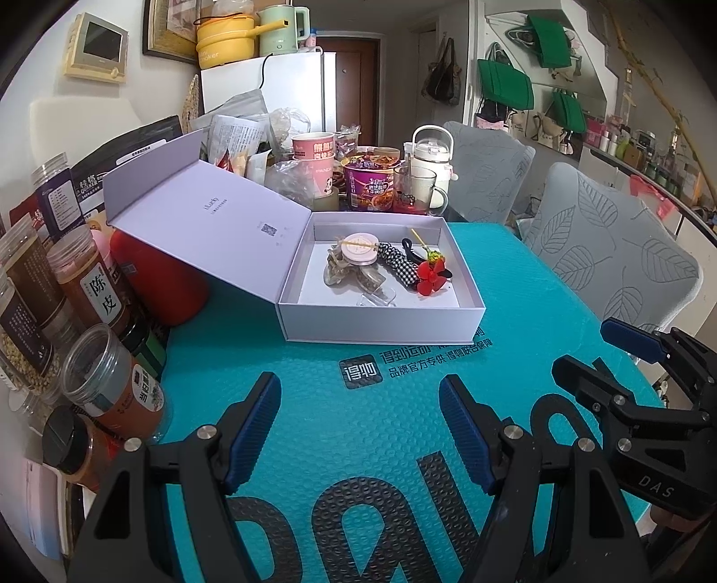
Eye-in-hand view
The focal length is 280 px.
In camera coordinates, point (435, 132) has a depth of 54.6 cm.
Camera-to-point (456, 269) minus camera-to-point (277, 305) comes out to 9.1 cm.
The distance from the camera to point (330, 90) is 80.0 cm.
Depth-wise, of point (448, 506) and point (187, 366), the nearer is point (448, 506).
